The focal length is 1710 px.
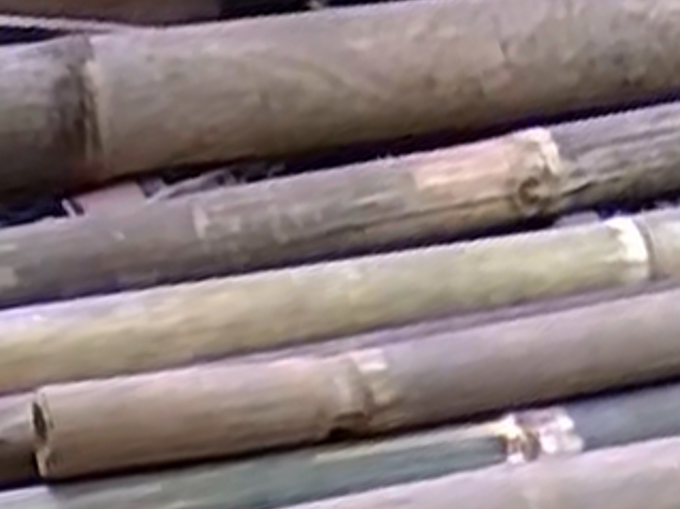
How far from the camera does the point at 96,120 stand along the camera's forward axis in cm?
89.4

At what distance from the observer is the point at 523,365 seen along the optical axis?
76.7 centimetres

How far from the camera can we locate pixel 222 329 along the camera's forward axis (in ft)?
2.638

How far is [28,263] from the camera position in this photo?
826mm

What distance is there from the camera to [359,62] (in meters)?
0.942

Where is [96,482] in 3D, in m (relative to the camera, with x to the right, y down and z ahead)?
(-0.101, 0.095, 0.715)

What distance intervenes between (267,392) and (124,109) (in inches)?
8.85

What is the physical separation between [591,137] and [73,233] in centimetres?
28.8

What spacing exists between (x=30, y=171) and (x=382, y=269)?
0.648ft

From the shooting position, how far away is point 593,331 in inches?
30.56

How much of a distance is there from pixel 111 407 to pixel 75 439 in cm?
2.0

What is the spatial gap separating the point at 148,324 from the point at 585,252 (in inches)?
8.77

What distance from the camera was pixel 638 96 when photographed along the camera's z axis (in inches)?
38.85

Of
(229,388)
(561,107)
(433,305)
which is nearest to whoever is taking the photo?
(229,388)

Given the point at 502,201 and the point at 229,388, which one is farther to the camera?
the point at 502,201

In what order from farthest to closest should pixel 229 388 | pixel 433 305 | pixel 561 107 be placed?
pixel 561 107
pixel 433 305
pixel 229 388

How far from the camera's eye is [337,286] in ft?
2.681

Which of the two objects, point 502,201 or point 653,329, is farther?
point 502,201

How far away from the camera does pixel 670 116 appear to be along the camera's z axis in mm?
948

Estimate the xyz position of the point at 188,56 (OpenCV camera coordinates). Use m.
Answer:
(-0.079, -0.104, 0.909)

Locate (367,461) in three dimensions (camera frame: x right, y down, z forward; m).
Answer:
(0.012, 0.090, 0.739)

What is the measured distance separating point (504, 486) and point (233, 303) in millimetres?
162

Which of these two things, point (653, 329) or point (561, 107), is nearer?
point (653, 329)
